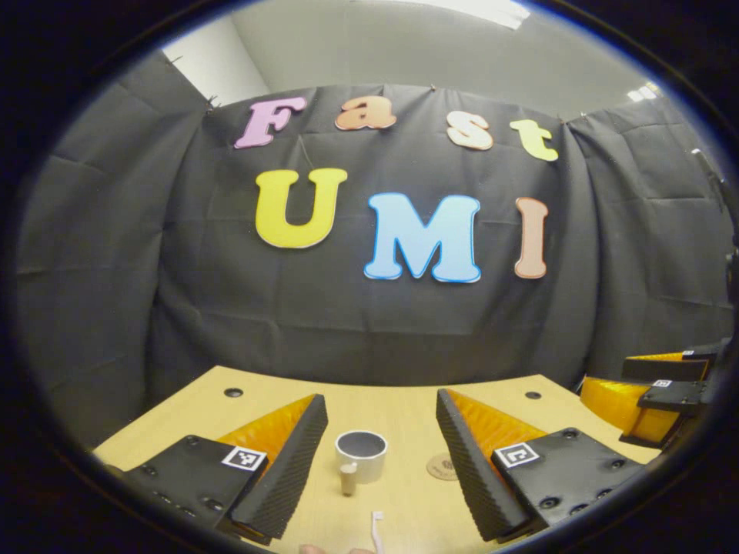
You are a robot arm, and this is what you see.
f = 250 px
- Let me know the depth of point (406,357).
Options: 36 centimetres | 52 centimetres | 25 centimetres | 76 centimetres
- 76 centimetres
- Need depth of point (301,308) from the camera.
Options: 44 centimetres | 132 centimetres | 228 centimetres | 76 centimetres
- 76 centimetres
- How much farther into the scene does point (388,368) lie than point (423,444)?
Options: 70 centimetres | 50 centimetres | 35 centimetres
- 35 centimetres
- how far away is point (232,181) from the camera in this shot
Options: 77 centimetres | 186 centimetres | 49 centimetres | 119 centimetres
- 77 centimetres
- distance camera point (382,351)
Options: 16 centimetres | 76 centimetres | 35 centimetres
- 76 centimetres
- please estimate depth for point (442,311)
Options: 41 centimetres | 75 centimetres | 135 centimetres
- 75 centimetres
